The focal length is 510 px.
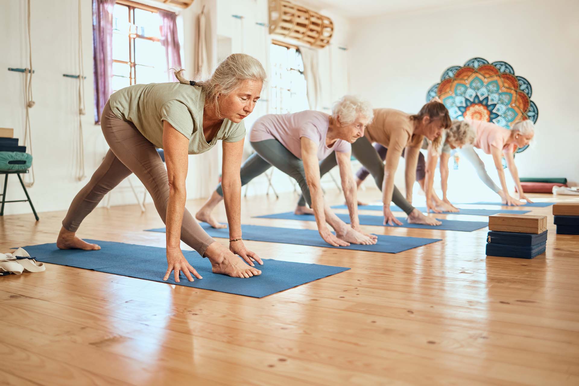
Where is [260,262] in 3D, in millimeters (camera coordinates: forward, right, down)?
(2395, -137, 324)

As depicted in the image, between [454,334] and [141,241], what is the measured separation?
2262mm

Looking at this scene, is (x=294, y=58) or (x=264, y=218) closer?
(x=264, y=218)

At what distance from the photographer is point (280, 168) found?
3.39 metres

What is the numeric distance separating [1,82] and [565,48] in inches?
305

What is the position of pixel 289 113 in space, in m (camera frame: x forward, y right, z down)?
(3.44, 0.00, -0.53)

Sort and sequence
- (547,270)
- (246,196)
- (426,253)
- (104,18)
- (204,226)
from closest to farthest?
(547,270), (426,253), (204,226), (104,18), (246,196)

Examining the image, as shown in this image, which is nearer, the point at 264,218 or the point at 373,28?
the point at 264,218

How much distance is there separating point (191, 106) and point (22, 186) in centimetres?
352

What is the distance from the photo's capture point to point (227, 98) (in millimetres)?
2033

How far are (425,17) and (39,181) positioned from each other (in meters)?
7.04

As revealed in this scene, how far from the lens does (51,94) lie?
205 inches

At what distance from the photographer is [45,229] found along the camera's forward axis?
12.5 feet

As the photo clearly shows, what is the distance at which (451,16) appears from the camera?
8906 millimetres

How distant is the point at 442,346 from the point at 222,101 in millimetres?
1244

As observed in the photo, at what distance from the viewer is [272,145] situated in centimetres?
340

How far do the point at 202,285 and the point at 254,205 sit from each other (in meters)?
3.92

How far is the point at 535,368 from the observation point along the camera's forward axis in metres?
1.17

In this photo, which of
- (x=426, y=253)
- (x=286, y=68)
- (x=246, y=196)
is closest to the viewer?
(x=426, y=253)

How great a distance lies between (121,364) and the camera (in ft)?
4.03

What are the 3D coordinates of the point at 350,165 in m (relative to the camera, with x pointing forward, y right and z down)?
(3.27, 0.39, -0.18)

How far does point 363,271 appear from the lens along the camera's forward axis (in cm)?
229
